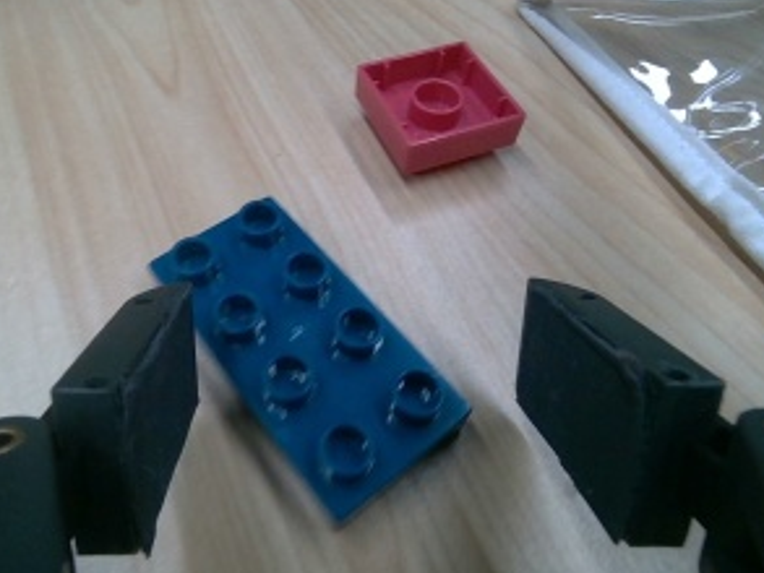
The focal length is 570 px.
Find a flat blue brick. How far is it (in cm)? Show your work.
Pixel: (314, 350)
Endpoints: (220, 223), (406, 471)
Apparent span = √((406 − 220)² + (471 − 223)²) = 310 px
Actual span ≈ 6.2 cm
Distance from the camera = focal length × actual span ÷ apparent span = 570 × 6.2 ÷ 310 = 11.4 cm
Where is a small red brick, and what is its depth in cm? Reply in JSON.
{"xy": [439, 105], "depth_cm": 14.8}
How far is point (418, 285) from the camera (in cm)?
12.7
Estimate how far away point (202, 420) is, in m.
0.110
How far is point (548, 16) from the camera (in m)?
0.176
